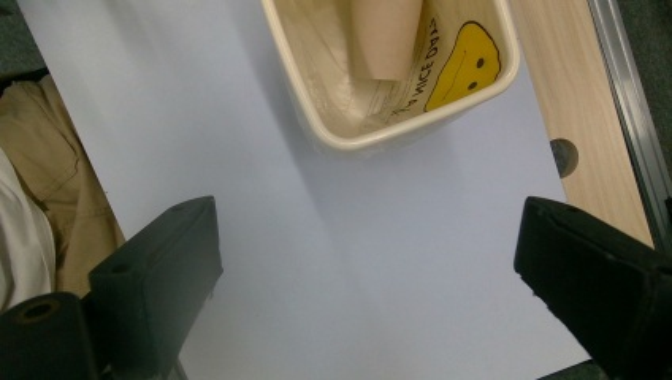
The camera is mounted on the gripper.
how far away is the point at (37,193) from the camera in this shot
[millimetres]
Around 467 millimetres.
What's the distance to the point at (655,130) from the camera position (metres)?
That's 1.176 metres.
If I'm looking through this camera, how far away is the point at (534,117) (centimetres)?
39.7 centimetres, roughly.
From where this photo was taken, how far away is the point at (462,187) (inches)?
I'd estimate 15.8 inches.
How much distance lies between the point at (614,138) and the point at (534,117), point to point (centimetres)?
Roughly 12.4 centimetres in a straight line.
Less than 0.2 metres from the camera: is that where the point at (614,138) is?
Nope
